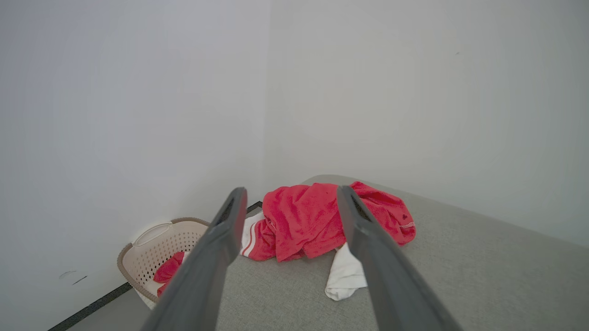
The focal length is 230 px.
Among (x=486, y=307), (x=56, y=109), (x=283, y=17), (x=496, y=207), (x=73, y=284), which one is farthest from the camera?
(x=283, y=17)

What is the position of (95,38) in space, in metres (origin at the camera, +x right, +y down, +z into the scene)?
(-0.370, -0.226, 0.405)

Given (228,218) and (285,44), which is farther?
(285,44)

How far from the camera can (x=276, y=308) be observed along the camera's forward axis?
0.876ft

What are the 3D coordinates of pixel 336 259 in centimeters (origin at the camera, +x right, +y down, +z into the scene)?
(5.8, 13.4, 30.2)

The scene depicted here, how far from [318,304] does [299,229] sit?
0.09m

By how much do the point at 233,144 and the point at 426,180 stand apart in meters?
0.64

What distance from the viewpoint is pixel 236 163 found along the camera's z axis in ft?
2.83

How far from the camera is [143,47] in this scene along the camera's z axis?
0.48 m

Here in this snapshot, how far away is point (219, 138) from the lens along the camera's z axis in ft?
2.46

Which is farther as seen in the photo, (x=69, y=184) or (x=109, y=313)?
(x=109, y=313)

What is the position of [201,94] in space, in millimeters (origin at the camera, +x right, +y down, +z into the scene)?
(-263, -185, 645)

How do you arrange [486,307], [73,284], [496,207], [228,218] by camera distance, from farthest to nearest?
[496,207], [73,284], [486,307], [228,218]

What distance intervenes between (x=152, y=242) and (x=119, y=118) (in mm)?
348

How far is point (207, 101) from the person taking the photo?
0.67m

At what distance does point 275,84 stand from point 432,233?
27.06 inches

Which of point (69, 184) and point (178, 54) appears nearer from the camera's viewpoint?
point (69, 184)

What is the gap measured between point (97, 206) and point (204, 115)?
1.123ft

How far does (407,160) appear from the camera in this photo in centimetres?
67.3

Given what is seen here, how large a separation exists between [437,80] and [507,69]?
14.7 cm

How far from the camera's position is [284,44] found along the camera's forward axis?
78.3cm

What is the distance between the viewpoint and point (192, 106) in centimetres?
62.9

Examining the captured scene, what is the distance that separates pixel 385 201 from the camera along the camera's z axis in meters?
0.38
